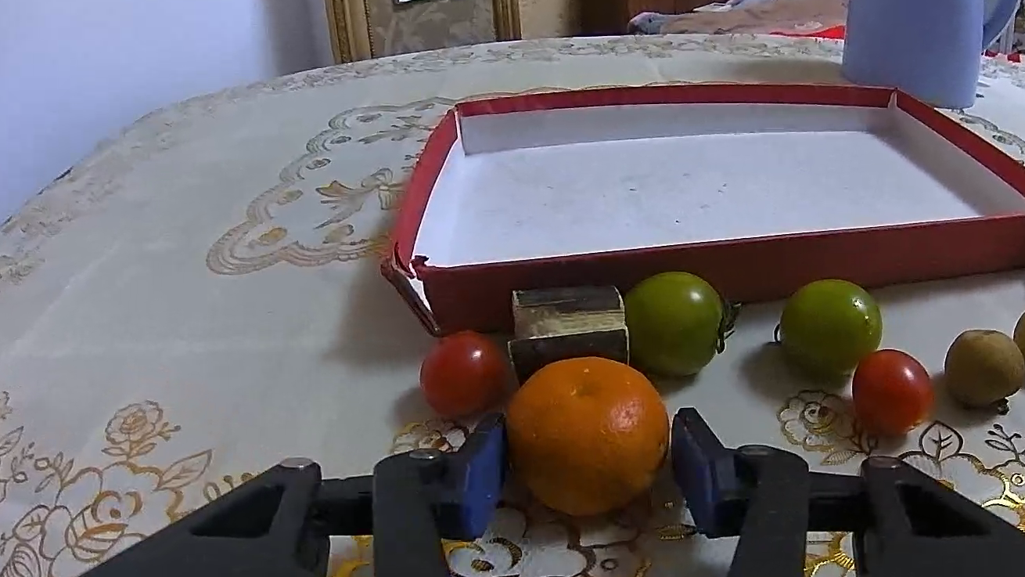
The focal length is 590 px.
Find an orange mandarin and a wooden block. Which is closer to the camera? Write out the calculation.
Orange mandarin: pixel (588, 430), depth ≈ 13.6 cm
Wooden block: pixel (568, 327), depth ≈ 17.5 cm
Compare the depths: 13.6 < 17.5
Closer to the camera: orange mandarin
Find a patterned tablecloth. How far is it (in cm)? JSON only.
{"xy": [166, 312], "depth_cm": 23.4}
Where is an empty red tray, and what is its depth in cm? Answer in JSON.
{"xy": [721, 269], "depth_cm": 21.1}
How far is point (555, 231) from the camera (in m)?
0.278
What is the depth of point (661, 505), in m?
0.149
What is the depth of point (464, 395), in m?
0.172
